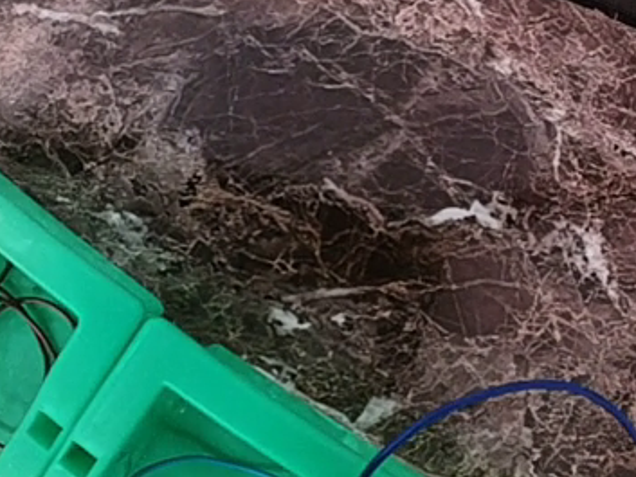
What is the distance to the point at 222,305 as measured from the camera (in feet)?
0.650

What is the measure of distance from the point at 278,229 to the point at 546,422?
0.113 meters

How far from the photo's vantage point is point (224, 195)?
0.201 m

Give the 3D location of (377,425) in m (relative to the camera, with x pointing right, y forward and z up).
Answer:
(0.019, 0.197, -0.062)

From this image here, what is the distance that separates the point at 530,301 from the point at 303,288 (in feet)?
0.252

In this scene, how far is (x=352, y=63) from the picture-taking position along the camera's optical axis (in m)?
0.205

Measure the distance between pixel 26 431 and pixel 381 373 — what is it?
0.378ft

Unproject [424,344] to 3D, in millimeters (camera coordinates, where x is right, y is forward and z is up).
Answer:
(35, 199, -35)

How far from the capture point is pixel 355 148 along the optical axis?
0.203 m

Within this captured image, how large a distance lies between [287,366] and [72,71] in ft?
0.415

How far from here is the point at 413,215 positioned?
0.662ft

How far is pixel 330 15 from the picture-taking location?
8.10 inches

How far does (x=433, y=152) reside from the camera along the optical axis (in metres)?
0.203

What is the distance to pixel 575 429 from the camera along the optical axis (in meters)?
0.198

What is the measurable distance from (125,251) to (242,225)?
0.040 m

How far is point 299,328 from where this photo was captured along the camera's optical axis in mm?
198

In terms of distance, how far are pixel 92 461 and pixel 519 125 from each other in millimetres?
169

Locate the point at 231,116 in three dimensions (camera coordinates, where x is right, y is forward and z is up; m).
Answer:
(-0.029, 0.202, 0.041)
